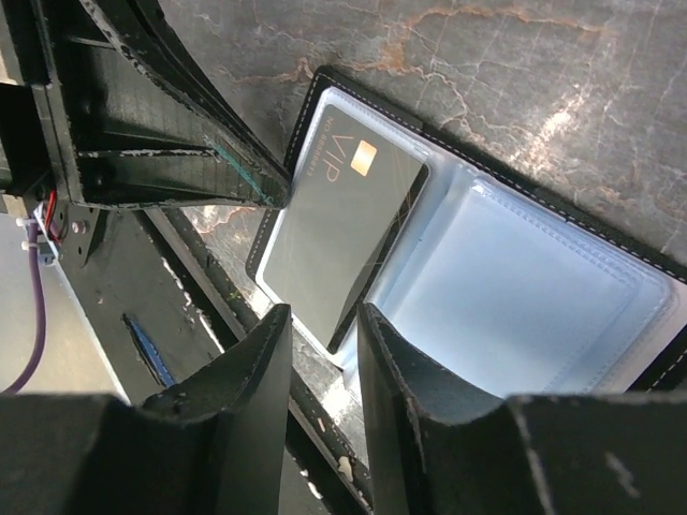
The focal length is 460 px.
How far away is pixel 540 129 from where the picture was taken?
0.461 ft

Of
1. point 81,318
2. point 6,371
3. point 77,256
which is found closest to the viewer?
point 77,256

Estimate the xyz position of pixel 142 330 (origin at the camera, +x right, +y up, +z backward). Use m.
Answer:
(-0.134, -0.049, -0.302)

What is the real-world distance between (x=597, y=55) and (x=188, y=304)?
0.751 ft

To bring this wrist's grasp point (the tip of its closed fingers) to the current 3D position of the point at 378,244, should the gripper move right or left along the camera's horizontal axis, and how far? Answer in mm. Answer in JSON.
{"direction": "right", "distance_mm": 19}

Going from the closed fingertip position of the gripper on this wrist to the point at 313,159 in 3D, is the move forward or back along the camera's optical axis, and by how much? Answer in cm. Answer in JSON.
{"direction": "forward", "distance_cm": 3.6}

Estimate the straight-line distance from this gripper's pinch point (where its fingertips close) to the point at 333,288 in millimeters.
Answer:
38

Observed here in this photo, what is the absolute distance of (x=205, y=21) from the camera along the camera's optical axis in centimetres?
23.6

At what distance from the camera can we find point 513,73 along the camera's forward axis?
14.3 centimetres

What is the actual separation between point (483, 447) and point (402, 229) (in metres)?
0.127

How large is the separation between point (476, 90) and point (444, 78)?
0.012 meters

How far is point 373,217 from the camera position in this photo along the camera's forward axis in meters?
0.170

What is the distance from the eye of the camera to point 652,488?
0.030 metres

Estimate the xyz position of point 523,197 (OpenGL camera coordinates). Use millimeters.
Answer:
(53, 18, -139)

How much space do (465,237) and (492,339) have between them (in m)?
0.034

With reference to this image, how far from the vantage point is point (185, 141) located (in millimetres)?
174

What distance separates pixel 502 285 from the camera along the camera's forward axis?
144mm

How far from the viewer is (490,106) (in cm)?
14.9

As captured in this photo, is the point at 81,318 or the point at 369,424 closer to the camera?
the point at 369,424

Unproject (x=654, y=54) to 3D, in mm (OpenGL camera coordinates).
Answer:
(80, 52, -121)

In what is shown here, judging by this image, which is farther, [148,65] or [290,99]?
[290,99]

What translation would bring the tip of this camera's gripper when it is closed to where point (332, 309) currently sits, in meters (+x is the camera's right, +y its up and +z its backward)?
(0.001, -0.003, -0.039)

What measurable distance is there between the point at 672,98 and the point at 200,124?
0.146 meters

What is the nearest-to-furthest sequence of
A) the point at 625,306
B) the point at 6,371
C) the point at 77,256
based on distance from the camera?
the point at 625,306 → the point at 77,256 → the point at 6,371

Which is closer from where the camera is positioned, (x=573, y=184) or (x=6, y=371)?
(x=573, y=184)

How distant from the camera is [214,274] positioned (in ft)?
0.848
